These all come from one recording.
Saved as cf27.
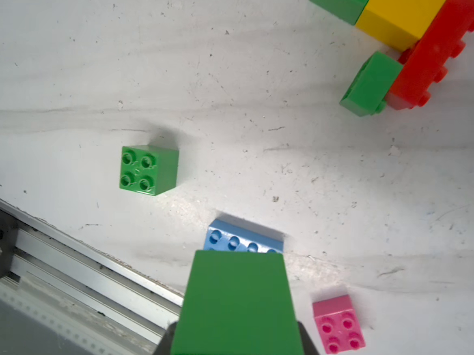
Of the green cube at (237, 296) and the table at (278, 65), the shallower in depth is the green cube.
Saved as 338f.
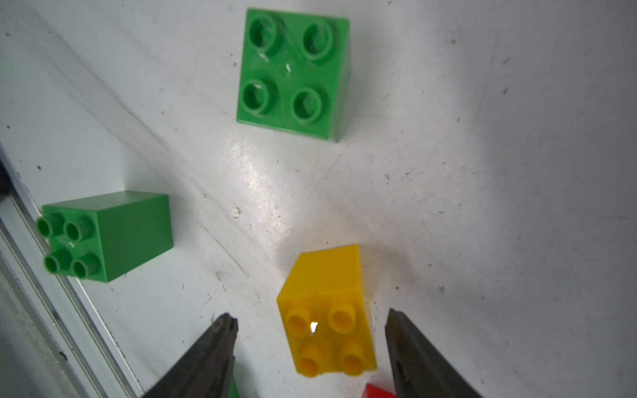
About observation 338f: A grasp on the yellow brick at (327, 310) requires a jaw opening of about 1 inch.
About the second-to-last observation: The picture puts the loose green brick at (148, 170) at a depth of 8 inches.
